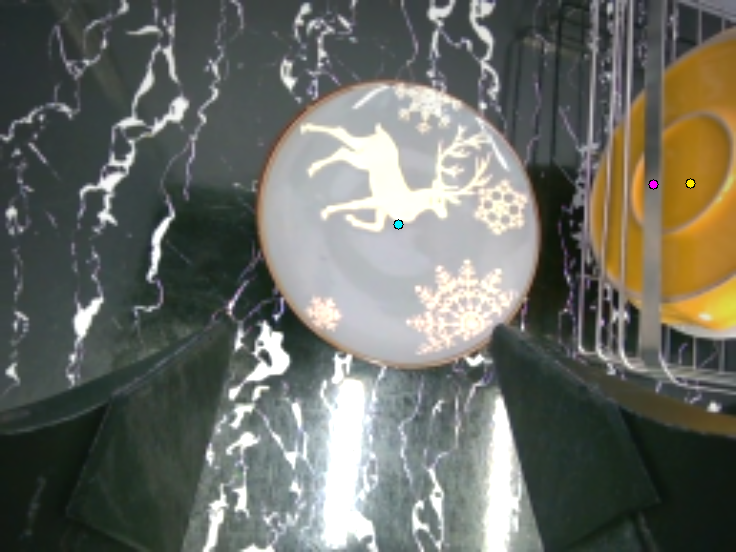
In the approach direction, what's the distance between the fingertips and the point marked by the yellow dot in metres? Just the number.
0.144
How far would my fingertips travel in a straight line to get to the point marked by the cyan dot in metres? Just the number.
0.202
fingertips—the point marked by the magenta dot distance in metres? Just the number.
0.248
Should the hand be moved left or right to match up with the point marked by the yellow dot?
right
